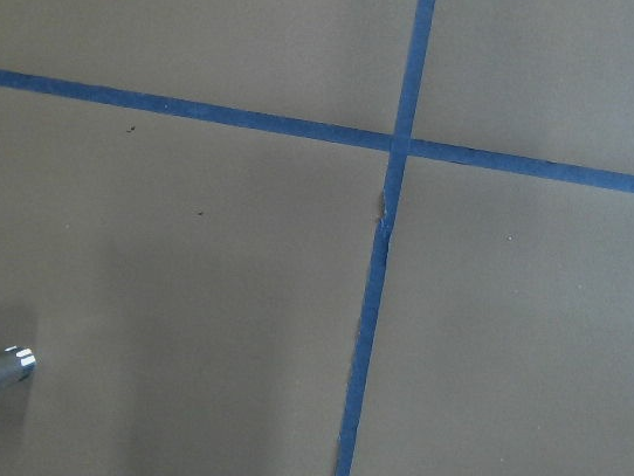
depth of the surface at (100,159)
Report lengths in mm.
324 mm.

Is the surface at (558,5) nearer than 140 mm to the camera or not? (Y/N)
N.

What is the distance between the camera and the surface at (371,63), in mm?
318 mm.

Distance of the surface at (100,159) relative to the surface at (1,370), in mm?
129 mm.

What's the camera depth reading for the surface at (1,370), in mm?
296 mm.

